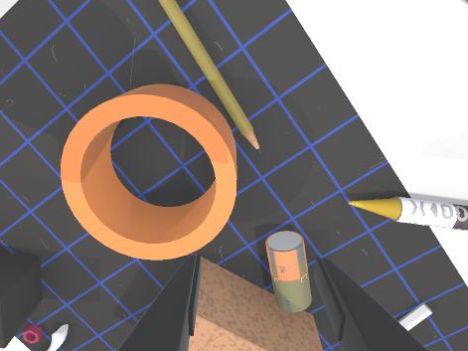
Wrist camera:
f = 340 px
Quick check: fingertips to the box at (245, 317), along the approach axis, how far (millimeters)? Reply in plain English.
Answer:
Close to 81 millimetres.
The marker at (418, 212) within 100 millimetres of the fingers' ends?
Answer:
No.
Distance of the pen at (200, 54) from the gripper fingertips (millimeters)? Reply in plain English.
Answer:
approx 133 millimetres
side-to-side offset of the nut from fingertips
Use millimeters. Reply in plain English.
Answer:
171 millimetres left, more or less.
Measure the gap from the fingertips to the battery. Use millimeters. Reply in plain English.
Answer:
roughly 121 millimetres
